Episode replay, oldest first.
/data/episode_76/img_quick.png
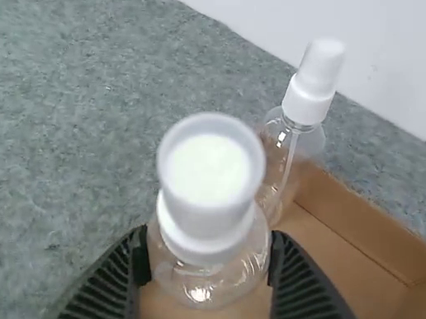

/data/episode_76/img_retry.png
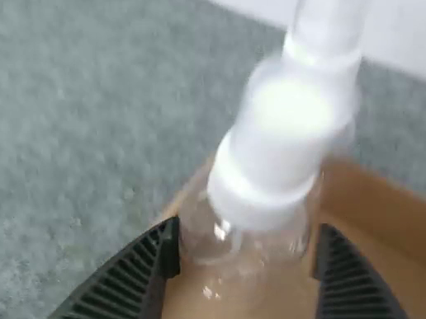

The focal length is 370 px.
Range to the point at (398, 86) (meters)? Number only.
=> 0.269
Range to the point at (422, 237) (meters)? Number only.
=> 0.180
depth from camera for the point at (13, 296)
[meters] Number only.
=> 0.186
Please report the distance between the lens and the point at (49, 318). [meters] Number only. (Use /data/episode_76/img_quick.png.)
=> 0.084
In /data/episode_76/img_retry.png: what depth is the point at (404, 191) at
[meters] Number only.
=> 0.166
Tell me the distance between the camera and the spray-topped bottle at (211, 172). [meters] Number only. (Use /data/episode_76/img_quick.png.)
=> 0.076
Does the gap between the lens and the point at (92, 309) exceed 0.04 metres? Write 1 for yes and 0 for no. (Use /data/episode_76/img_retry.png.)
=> 1
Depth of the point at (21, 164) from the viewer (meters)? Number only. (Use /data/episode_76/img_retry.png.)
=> 0.230
